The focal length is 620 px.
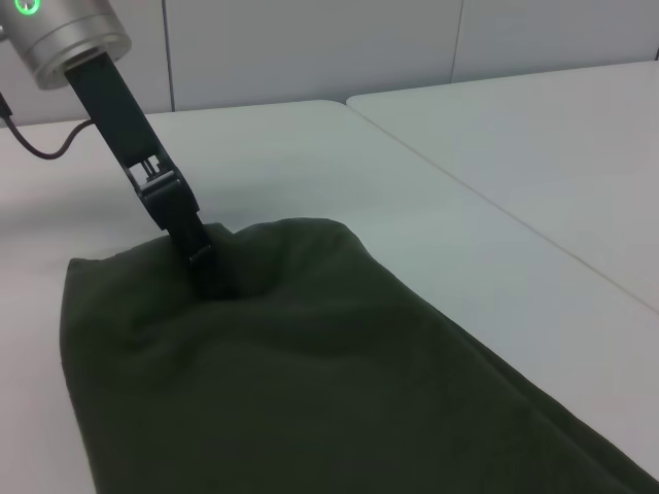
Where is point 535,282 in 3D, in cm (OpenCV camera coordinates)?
(14.2, 2.4, 44.4)

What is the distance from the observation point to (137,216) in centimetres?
50.7

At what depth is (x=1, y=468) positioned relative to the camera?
0.963 feet

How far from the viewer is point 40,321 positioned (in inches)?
15.27

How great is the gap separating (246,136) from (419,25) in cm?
30.5

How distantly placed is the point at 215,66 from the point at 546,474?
58.1cm

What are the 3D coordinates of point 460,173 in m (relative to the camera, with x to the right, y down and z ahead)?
(0.122, -0.074, 0.609)

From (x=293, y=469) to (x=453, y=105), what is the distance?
0.596 metres

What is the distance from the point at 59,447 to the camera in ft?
1.003

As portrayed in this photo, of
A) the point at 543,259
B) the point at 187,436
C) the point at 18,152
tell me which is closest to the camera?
the point at 187,436

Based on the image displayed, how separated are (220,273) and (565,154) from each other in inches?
16.20

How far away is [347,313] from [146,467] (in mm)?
149

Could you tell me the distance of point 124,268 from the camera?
0.421m

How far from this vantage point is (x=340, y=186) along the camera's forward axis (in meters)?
0.573

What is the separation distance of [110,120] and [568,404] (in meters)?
0.315

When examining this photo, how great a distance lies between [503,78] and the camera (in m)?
0.901

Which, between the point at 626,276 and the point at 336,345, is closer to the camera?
the point at 336,345

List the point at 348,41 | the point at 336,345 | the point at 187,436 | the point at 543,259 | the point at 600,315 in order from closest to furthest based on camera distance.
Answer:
1. the point at 187,436
2. the point at 336,345
3. the point at 600,315
4. the point at 543,259
5. the point at 348,41

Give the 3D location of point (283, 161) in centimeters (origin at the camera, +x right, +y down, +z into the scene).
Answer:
(-5.1, -8.7, 61.8)

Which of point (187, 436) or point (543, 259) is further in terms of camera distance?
point (543, 259)

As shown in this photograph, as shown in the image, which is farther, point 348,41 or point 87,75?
point 348,41

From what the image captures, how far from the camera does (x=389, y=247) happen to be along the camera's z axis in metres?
0.483

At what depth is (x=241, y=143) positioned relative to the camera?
0.649 m
